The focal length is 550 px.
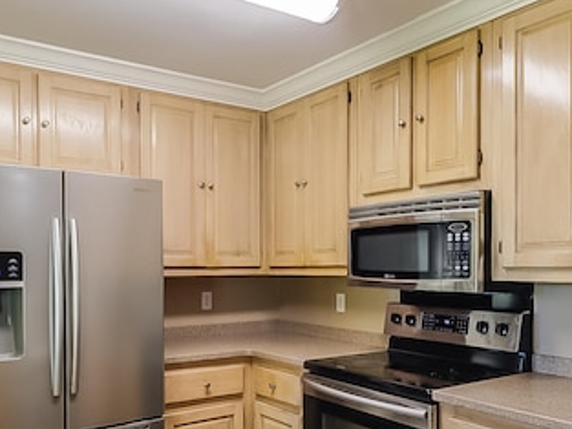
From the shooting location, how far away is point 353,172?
2683 millimetres

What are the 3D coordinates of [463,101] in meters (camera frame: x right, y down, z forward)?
(0.67, -0.42, 2.19)

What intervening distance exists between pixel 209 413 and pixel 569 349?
1602 mm

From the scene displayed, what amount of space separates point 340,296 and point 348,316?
13 centimetres

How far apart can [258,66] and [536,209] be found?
1.54 metres

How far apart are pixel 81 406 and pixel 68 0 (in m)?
1.54

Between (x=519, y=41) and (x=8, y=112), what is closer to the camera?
(x=519, y=41)

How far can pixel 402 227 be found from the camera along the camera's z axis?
2332 millimetres

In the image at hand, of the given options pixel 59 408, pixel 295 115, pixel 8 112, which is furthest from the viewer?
pixel 295 115

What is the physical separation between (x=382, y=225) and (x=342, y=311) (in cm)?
84

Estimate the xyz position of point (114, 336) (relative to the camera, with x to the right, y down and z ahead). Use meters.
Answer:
(-0.71, 0.51, 2.21)

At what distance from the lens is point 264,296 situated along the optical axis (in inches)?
139

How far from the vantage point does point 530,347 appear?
212cm

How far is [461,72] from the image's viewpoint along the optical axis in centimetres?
221

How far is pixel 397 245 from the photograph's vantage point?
234cm

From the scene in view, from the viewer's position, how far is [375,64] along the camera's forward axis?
2.60 metres

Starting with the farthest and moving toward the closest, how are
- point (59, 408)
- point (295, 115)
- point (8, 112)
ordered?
1. point (295, 115)
2. point (8, 112)
3. point (59, 408)

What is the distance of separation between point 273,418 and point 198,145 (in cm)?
149

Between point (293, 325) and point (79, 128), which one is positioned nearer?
point (79, 128)

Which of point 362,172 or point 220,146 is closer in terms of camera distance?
point 362,172

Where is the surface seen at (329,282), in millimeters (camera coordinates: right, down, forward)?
(252, 402, 3196)

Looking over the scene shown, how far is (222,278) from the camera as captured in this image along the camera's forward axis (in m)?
3.35

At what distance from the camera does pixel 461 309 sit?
7.51ft
